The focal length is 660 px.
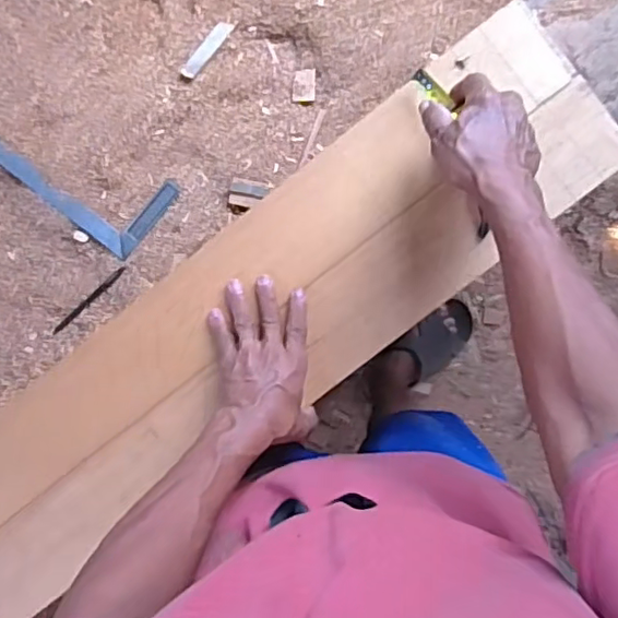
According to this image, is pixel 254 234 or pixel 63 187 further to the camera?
pixel 63 187

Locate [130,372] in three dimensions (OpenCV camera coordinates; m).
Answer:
(-0.203, 0.072, 0.743)

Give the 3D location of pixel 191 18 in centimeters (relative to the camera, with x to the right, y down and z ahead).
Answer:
(-17.7, -43.9, 98.9)

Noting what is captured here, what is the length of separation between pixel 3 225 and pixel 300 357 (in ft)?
1.780

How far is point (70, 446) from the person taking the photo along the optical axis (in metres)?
0.742

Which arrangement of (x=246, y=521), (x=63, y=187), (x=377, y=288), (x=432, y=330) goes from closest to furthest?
(x=246, y=521) → (x=377, y=288) → (x=63, y=187) → (x=432, y=330)

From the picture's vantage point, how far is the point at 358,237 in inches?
27.86

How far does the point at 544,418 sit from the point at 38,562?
0.603m

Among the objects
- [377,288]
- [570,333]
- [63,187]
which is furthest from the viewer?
[63,187]

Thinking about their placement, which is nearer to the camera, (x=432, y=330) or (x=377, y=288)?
(x=377, y=288)

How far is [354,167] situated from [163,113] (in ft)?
1.269

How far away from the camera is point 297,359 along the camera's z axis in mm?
668

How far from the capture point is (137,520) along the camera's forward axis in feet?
1.685

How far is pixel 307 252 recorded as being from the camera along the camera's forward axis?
713mm

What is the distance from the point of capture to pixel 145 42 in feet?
3.195

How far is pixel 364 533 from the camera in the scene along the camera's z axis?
419 millimetres

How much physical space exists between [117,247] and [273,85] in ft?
1.137

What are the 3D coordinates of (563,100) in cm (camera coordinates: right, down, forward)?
(26.8, -21.9, 69.8)

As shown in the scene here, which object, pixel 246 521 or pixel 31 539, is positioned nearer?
pixel 246 521

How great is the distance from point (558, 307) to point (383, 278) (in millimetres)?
272

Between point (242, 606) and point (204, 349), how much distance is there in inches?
15.57

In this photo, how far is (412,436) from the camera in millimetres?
854

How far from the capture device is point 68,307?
95.7 cm
